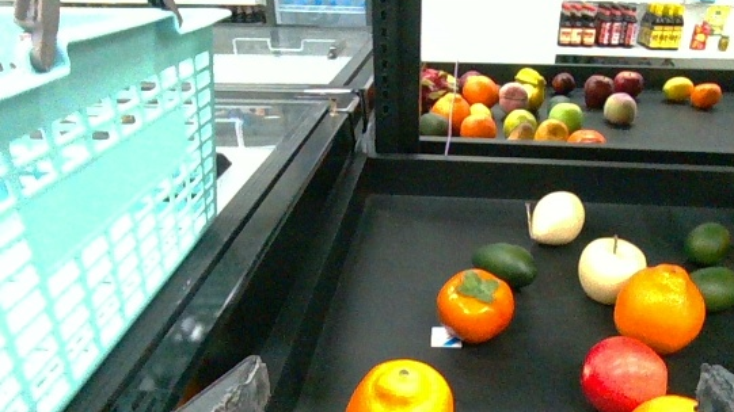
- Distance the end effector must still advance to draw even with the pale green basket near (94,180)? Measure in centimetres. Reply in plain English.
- Depth-wise, along the approach, the pale green basket near (94,180) lies in front of the fingers by 22 cm.
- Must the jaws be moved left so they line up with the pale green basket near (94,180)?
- yes
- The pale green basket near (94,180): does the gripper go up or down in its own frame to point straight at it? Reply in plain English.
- In the gripper's frame, the vertical direction toward the pale green basket near (94,180) is down.
